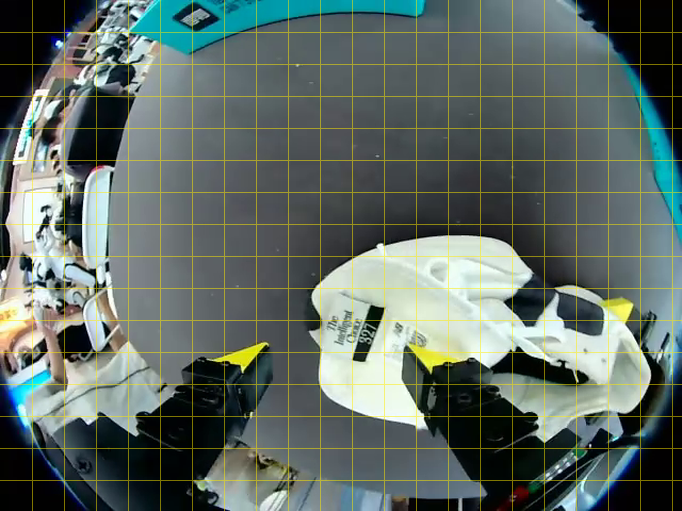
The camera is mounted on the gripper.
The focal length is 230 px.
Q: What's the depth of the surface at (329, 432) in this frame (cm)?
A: around 22 centimeters
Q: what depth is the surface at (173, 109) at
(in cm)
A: around 21 centimeters
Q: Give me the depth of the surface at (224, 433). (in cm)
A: around 5 centimeters
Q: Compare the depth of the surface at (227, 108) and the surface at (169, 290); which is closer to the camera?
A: the surface at (227, 108)
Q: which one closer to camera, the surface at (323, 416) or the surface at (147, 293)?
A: the surface at (323, 416)
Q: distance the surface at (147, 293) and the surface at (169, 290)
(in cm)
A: around 9 centimeters
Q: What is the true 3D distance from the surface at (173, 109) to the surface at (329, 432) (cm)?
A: around 49 centimeters
